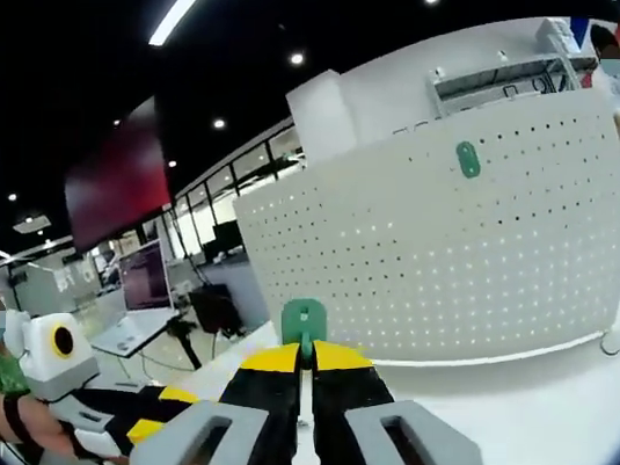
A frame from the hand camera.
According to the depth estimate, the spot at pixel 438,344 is 33.0 cm from the camera.
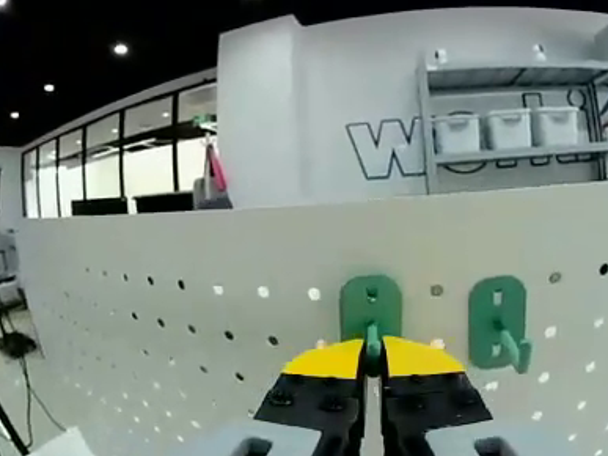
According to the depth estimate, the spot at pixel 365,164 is 251.5 cm from the camera.
